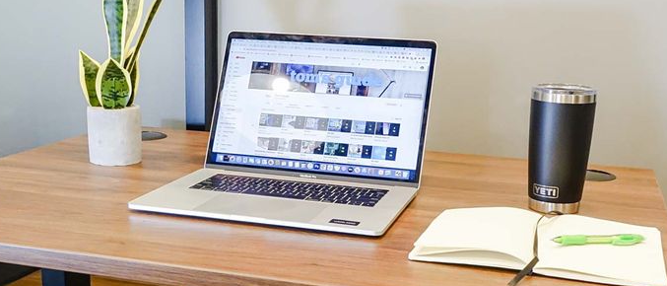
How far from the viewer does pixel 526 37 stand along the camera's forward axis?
171 centimetres

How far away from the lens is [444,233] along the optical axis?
955 mm

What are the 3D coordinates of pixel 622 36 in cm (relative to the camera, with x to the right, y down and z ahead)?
(60, -22, 166)

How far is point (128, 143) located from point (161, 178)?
12 centimetres

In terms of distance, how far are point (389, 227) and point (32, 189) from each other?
0.54 meters

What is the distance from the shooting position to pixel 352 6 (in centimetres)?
181

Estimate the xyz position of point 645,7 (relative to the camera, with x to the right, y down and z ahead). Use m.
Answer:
(0.63, -0.27, 1.63)

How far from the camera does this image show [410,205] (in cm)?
116

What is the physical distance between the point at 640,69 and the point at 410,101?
0.66m

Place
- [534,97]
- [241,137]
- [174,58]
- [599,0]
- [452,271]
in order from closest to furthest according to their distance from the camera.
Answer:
1. [452,271]
2. [534,97]
3. [241,137]
4. [599,0]
5. [174,58]

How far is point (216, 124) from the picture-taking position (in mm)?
1316

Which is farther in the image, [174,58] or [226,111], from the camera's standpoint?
[174,58]

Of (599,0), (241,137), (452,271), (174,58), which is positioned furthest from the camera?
(174,58)

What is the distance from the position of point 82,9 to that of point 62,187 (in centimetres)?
98

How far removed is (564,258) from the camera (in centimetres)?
88

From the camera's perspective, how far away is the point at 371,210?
3.52 ft

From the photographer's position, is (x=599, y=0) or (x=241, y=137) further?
(x=599, y=0)

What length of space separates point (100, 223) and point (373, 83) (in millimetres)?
482

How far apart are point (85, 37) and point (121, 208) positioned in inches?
43.2

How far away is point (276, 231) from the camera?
3.31 feet

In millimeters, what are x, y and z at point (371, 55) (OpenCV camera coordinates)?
(61, -139, 1283)

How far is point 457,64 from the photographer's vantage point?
1.78 m

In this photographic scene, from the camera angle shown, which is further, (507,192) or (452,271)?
(507,192)
